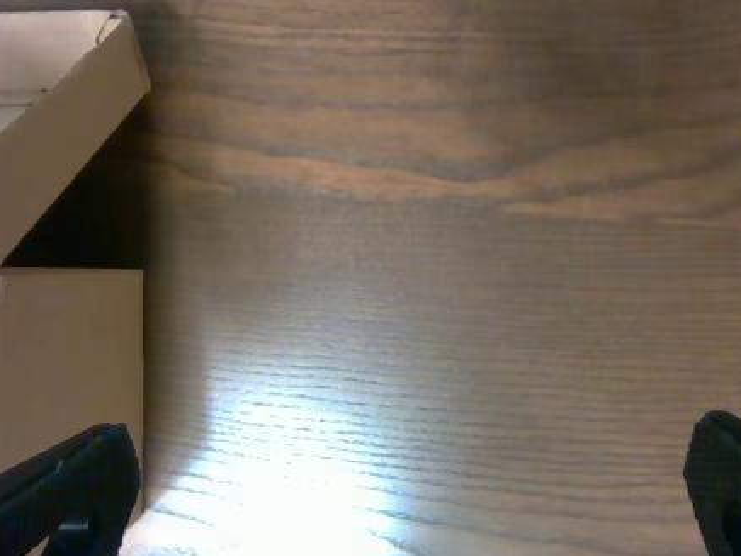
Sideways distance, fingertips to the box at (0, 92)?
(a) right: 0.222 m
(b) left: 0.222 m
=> b
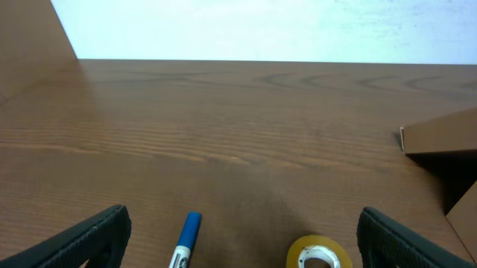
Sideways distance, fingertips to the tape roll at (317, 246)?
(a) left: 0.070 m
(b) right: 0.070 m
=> b
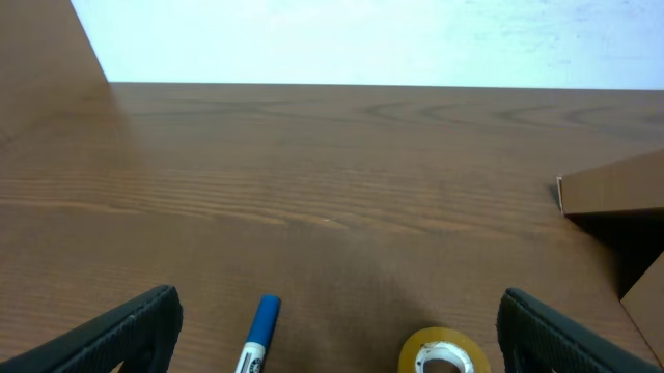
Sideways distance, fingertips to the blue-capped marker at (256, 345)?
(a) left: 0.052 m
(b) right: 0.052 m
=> a
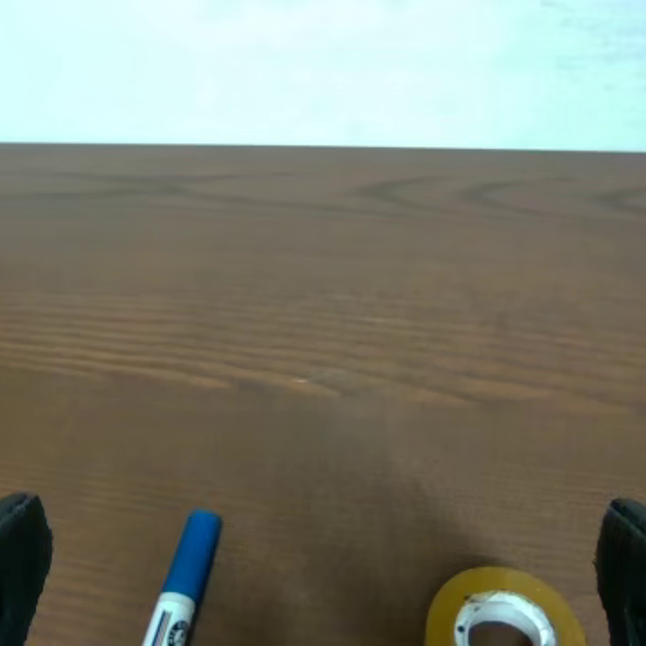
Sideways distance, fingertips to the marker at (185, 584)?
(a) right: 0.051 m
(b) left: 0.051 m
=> b
